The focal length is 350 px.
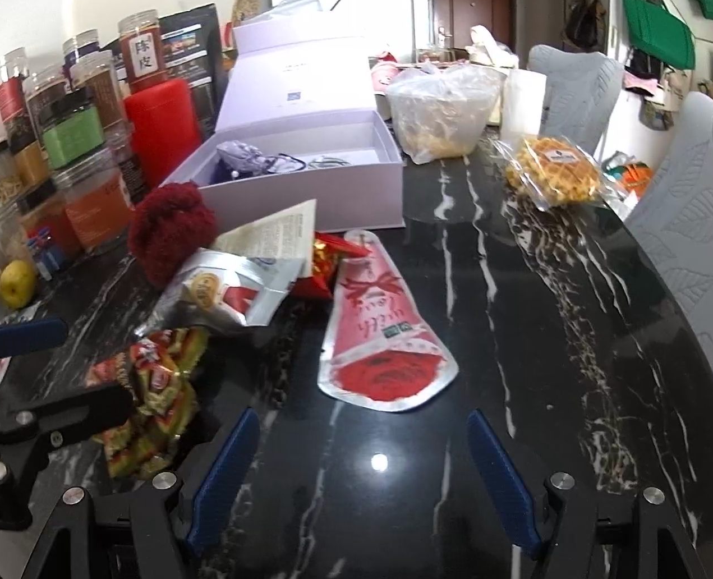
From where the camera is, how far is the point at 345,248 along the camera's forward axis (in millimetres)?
226

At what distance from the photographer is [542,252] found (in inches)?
9.99

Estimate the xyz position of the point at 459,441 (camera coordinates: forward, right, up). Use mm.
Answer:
(147, 48, -71)

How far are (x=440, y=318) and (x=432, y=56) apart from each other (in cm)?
86.0

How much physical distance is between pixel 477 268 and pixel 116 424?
239mm

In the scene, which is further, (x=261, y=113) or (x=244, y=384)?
(x=261, y=113)

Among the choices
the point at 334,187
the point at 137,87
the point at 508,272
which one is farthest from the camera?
the point at 137,87

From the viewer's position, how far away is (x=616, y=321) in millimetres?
192

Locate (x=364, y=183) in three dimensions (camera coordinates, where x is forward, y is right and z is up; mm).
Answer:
(264, 6, 83)

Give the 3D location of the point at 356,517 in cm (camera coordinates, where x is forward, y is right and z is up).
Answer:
(12.4, 0.0, -9.6)

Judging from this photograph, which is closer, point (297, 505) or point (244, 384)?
point (297, 505)

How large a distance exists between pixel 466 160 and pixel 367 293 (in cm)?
29.3

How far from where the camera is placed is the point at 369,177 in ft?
0.855

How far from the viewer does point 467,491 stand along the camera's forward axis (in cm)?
12.7

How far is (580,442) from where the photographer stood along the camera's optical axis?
5.31 inches

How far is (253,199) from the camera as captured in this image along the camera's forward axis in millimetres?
266

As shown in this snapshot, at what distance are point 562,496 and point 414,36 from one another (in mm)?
1233

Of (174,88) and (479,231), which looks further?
(174,88)

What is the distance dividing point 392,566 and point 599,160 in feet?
7.400

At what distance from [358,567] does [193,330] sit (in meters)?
0.151

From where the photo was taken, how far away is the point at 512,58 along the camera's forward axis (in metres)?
0.472

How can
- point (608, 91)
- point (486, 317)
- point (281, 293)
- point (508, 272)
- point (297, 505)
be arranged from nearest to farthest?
point (297, 505) → point (281, 293) → point (486, 317) → point (508, 272) → point (608, 91)

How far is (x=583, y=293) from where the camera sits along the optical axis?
0.709ft
